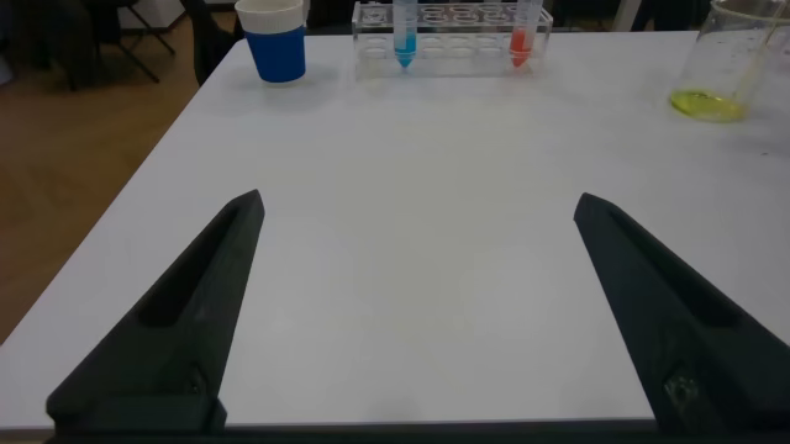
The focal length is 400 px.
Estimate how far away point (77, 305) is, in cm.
26.6
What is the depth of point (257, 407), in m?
0.217
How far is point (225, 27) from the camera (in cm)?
277.3
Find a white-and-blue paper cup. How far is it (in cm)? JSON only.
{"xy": [273, 17], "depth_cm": 43.7}
